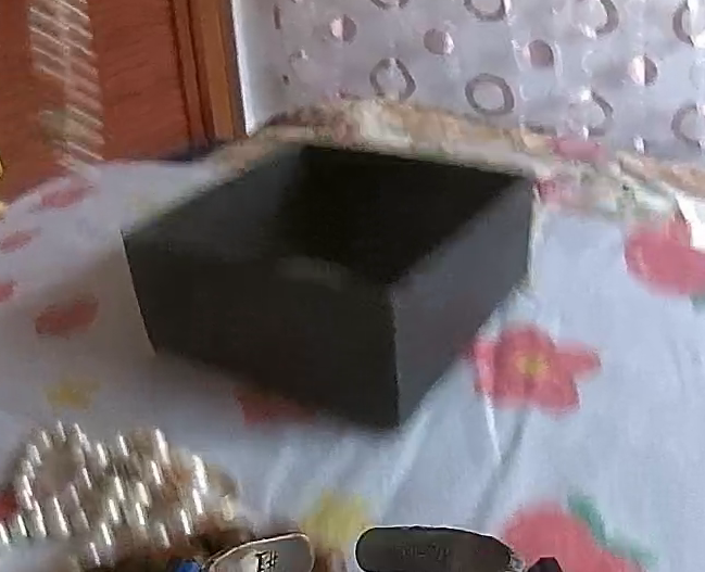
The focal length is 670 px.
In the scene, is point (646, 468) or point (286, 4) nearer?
point (646, 468)

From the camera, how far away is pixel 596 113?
6.263 feet

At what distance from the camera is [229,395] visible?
0.249 m

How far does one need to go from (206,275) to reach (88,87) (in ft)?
3.355

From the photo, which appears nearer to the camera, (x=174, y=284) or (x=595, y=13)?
(x=174, y=284)

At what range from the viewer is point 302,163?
1.108 ft

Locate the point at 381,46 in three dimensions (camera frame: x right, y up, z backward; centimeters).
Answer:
(9.2, 79.4, -210.1)

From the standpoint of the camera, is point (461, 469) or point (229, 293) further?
point (229, 293)

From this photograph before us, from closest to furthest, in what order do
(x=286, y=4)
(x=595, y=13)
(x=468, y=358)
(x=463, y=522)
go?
(x=463, y=522) → (x=468, y=358) → (x=595, y=13) → (x=286, y=4)

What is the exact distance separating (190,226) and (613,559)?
0.695 ft

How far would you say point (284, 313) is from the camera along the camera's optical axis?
223 millimetres

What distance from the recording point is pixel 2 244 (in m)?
0.414

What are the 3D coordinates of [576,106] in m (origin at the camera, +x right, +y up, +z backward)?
(0.673, 0.568, -1.927)

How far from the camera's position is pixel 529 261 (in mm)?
328

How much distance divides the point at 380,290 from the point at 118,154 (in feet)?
3.695

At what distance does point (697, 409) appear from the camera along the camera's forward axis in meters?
0.223

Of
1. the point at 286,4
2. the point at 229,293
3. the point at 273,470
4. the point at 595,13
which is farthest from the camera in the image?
the point at 286,4

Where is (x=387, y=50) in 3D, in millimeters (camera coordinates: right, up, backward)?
(109, 777, -2097)

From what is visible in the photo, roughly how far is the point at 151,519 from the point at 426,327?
107 millimetres

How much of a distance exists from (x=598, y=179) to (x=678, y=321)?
95.3 cm

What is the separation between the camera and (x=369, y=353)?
0.685 feet

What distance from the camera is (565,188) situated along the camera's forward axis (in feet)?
3.702

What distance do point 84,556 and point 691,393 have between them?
0.223 m
